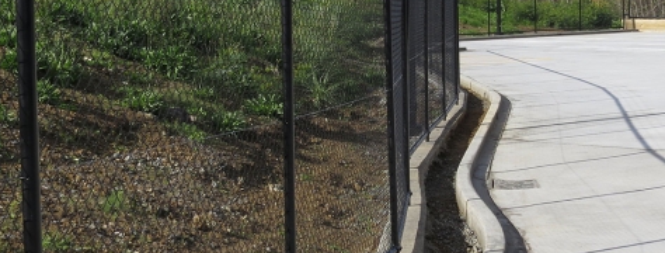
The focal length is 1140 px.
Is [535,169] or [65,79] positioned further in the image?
[535,169]

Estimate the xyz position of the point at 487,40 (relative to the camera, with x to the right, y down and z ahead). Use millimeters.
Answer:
(5492, -3056, 40033)

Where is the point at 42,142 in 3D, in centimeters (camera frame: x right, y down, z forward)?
(-169, 9, 668)

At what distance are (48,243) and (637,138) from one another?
8909mm

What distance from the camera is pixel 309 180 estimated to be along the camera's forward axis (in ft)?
28.6

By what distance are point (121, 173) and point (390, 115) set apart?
2020 mm

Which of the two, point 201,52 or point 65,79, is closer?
point 201,52

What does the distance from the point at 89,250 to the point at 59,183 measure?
57 cm

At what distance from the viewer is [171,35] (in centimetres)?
527

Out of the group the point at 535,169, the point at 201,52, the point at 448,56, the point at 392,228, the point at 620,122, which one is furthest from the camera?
the point at 448,56

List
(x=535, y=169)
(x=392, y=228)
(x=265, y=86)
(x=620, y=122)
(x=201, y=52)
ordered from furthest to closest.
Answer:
(x=620, y=122), (x=535, y=169), (x=265, y=86), (x=392, y=228), (x=201, y=52)

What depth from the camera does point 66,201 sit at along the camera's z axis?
5.75 meters

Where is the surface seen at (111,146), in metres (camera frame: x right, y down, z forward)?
(-1.40, 0.13, 7.22)

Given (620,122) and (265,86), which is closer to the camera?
(265,86)

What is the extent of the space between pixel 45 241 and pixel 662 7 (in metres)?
49.4

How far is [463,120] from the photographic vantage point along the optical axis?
52.4 ft

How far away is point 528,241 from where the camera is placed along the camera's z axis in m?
8.14

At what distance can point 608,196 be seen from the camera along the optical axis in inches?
380

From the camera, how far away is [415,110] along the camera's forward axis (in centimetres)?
1224

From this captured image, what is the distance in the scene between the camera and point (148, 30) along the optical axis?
15.0ft

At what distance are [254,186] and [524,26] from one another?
4182 cm

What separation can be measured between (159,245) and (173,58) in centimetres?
132

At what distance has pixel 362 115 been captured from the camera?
10.0 meters
